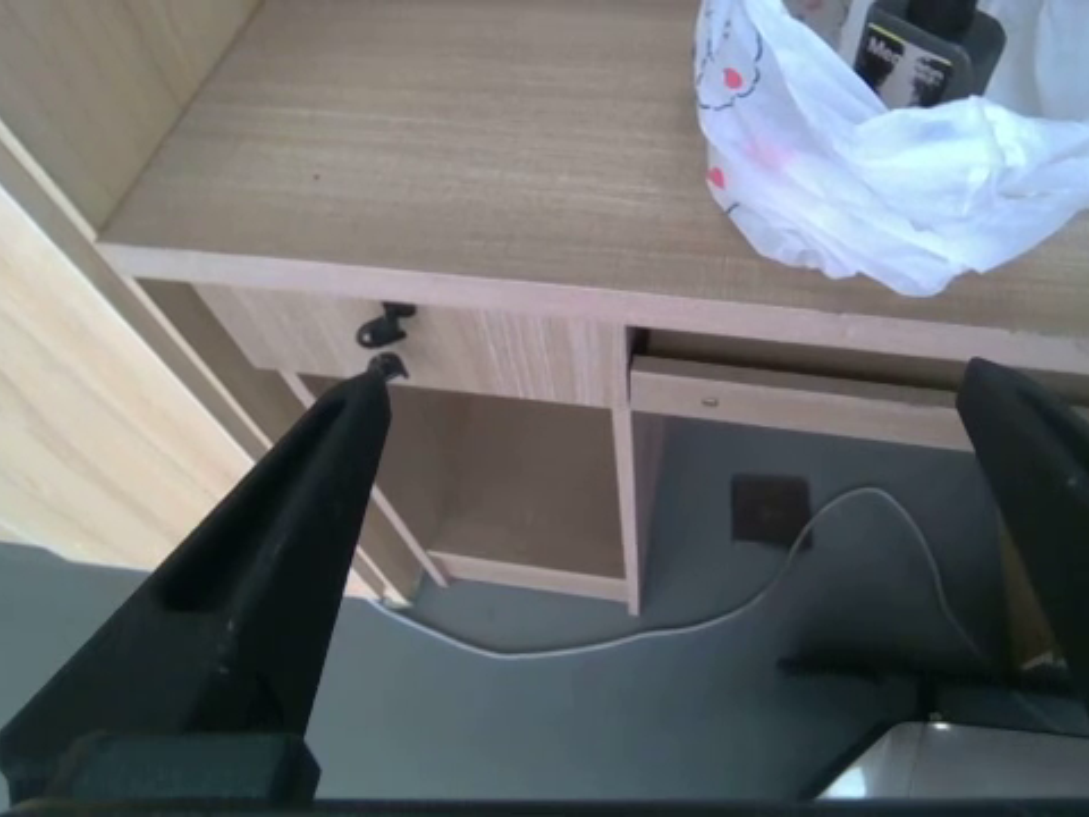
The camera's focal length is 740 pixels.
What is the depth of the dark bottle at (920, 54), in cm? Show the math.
True size ≈ 6.7 cm
Opposite edges: (858, 54), (999, 54)
Apparent size = 999 − 858 = 141 px
Depth = focal length × true size ÷ apparent size = 740 × 6.7 ÷ 141 = 35.2 cm
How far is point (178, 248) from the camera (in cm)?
44.1
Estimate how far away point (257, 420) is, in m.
0.644
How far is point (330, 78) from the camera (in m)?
0.519
